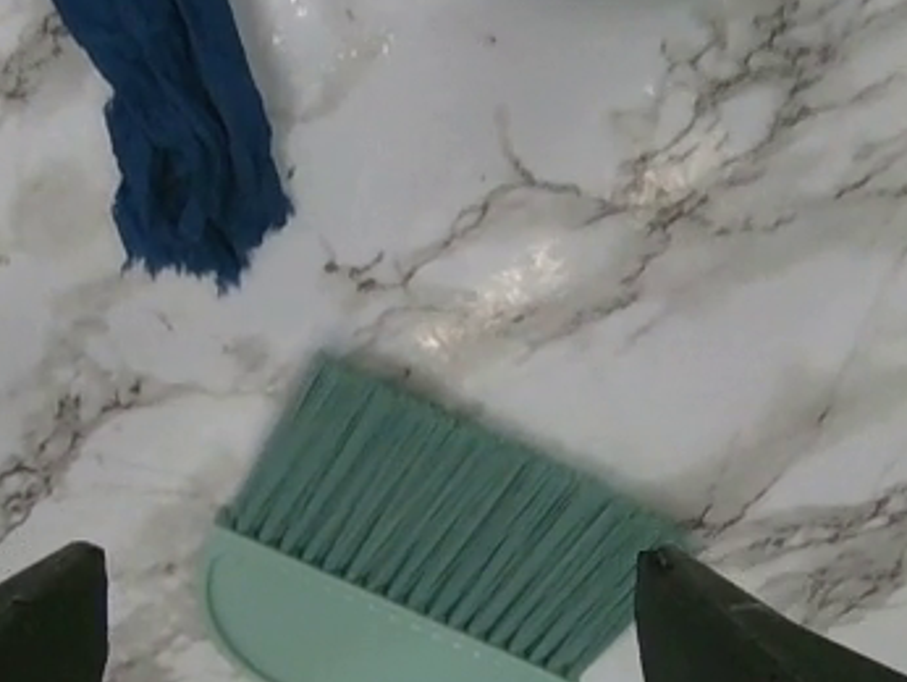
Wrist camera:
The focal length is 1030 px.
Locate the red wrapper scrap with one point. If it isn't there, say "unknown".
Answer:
unknown
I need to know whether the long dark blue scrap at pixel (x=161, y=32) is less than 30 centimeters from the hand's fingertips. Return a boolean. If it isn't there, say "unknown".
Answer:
true
